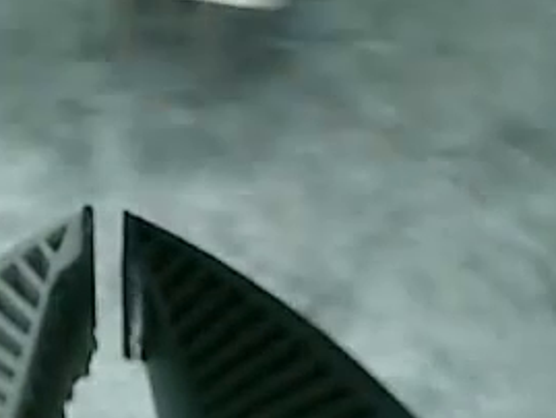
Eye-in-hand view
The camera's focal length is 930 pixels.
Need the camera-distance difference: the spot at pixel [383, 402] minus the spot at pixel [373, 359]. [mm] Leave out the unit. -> -52
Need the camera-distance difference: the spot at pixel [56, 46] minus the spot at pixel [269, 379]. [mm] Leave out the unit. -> 24
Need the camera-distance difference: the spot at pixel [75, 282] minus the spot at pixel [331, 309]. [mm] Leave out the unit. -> -27
